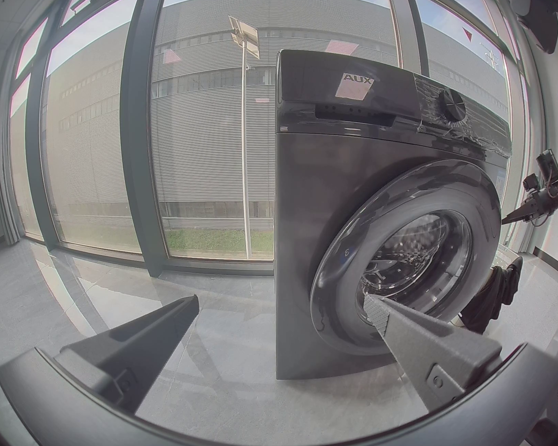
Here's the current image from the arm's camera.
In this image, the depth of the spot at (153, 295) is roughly 0.801 metres.
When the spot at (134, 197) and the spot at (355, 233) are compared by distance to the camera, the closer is the spot at (355, 233).
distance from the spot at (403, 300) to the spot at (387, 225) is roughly 0.326 metres
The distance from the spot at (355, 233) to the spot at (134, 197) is 0.996 metres.
